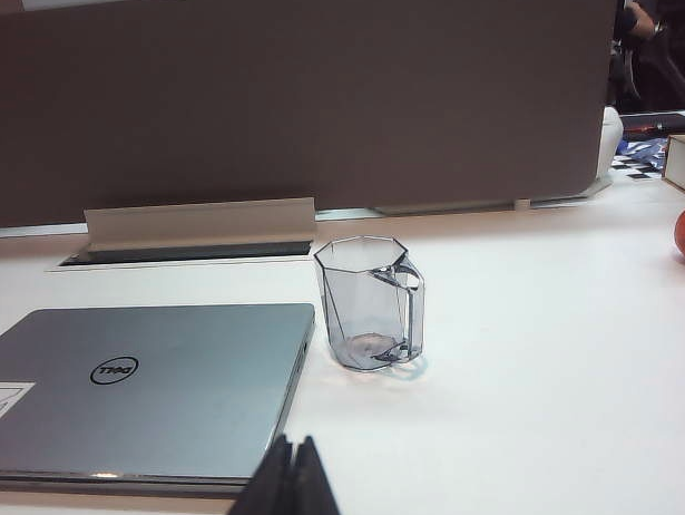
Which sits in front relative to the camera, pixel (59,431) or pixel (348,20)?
Pixel (59,431)
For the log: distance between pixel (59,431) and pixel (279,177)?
0.493 m
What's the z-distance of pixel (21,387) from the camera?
0.441 m
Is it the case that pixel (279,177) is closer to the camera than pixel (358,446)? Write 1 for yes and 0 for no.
0
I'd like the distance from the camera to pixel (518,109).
0.712 m
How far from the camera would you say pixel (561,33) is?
0.663 m
